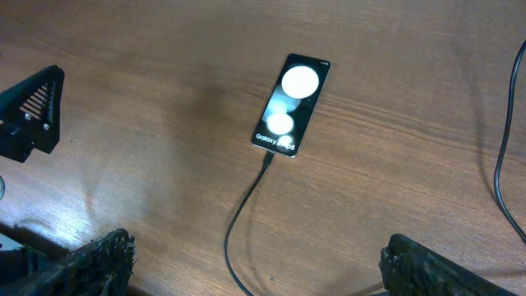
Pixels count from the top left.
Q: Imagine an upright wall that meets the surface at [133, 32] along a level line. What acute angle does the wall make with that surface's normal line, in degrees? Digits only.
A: 0
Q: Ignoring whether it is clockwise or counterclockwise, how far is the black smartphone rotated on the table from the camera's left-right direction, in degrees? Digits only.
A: 67
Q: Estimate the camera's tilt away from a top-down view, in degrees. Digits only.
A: 22
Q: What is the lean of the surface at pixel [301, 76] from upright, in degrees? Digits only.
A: 90
